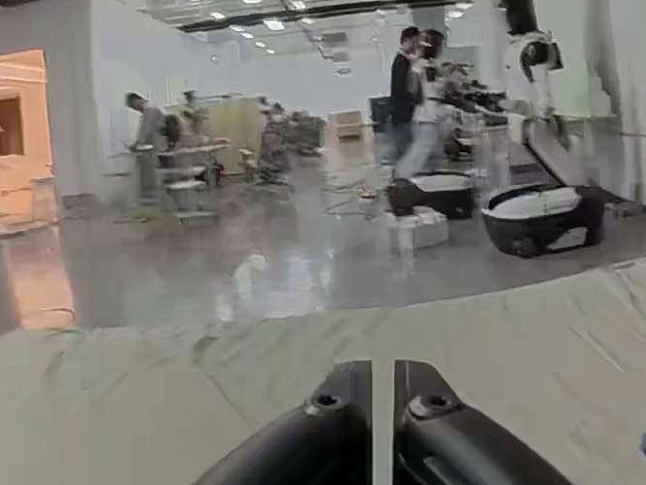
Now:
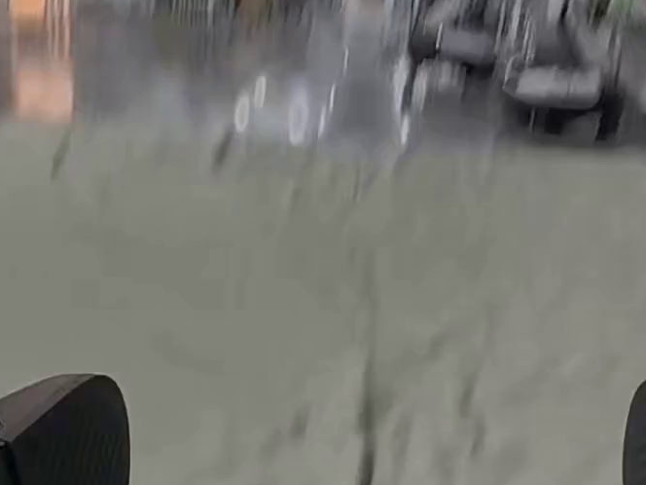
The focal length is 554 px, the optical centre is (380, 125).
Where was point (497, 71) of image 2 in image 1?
[478, 201]
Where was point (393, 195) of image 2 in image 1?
[365, 363]
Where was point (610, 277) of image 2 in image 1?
[575, 401]
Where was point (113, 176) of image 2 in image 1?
[104, 383]
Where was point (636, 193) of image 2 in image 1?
[604, 307]
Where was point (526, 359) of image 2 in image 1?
out of view
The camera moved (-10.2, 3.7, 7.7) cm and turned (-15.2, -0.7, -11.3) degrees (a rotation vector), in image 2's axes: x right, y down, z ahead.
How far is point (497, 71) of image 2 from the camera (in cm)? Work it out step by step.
Same point in image 1: (478, 201)
Lens distortion: small
Corrected for the turn = (478, 201) rotated by (15.2, 0.7, 11.3) degrees = (482, 73)
Parallax in x = 482 − 497 = -15 px
Pixels from centre = 482 − 380 = 102 px
Depth = (focal length × move right − pixels from centre × move ahead) / parallax = (554 × (-10.2) − 102 × 7.7) / (-15) = (-5650.8 − 785.4) / (-15) = -6436.2 / (-15) = 429.1 cm
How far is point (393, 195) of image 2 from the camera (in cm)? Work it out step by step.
Same point in image 1: (365, 363)
Lens distortion: too large to triangulate
Depth by eye ≈ 100.7 cm
